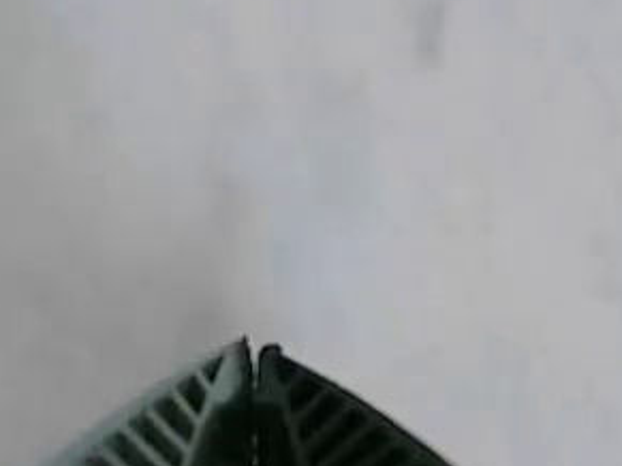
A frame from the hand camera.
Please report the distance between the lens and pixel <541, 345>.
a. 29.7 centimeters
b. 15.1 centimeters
b
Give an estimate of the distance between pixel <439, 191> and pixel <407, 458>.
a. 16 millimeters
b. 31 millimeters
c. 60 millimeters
c
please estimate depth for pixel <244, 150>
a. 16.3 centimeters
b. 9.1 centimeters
a
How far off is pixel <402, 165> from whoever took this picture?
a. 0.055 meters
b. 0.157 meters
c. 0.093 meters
b
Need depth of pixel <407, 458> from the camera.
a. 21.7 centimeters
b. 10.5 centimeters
b
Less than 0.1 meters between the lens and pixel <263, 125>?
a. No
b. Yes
a
